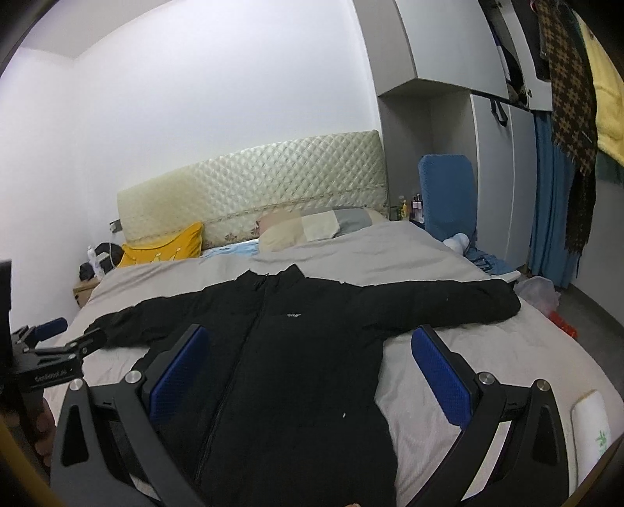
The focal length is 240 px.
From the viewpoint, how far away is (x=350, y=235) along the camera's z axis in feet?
3.357

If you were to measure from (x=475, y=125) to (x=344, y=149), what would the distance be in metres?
0.771

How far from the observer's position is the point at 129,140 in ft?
3.781

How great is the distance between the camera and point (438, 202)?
3.258ft

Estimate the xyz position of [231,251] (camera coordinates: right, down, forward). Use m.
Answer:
(-0.390, -0.027, 1.183)

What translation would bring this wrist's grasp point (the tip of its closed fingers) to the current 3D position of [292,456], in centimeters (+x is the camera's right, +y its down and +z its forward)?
(-2.3, 24.6, 12.2)

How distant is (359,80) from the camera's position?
1198 mm

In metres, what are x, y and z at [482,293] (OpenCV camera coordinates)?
(0.437, 0.091, 0.479)

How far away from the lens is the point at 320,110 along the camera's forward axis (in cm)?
125.6

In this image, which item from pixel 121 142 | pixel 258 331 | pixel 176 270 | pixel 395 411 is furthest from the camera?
pixel 121 142

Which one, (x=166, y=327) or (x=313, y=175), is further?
(x=313, y=175)

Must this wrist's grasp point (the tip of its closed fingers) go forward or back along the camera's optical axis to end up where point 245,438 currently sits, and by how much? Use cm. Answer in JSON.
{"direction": "forward", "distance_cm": 15.2}

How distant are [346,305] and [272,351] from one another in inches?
8.96

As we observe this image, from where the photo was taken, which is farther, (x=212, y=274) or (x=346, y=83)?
(x=346, y=83)

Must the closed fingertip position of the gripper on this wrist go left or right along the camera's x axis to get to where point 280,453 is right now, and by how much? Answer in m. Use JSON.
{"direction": "left", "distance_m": 0.039}

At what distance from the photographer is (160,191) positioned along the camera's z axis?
1242 millimetres

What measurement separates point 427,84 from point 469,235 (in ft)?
2.650

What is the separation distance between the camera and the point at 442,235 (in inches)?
40.82

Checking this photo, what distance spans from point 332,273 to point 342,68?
1308 millimetres

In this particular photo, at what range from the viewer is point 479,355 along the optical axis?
374 millimetres

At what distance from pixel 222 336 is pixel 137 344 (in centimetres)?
32.1

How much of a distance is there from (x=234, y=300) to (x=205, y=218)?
837mm

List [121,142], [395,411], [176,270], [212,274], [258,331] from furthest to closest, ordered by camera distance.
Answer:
[121,142] → [176,270] → [212,274] → [258,331] → [395,411]

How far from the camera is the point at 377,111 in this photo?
121.8 centimetres

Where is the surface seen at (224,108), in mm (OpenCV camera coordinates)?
(-505, -897, 1185)

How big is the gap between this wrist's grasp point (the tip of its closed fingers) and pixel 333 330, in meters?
0.396
